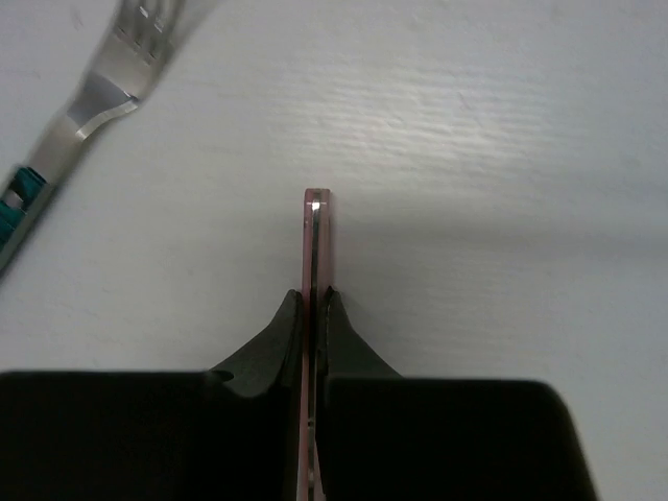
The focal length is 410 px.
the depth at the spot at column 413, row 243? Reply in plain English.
I'd say 14.4 centimetres.
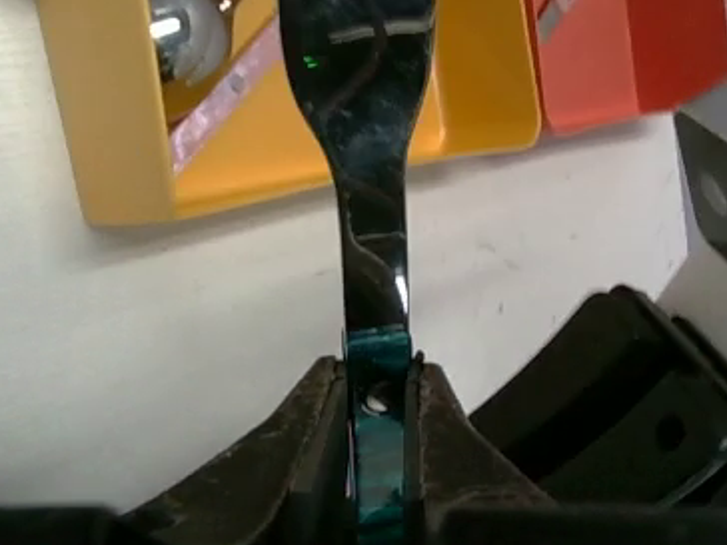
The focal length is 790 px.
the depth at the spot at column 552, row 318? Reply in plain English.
I'd say 47.0 centimetres.
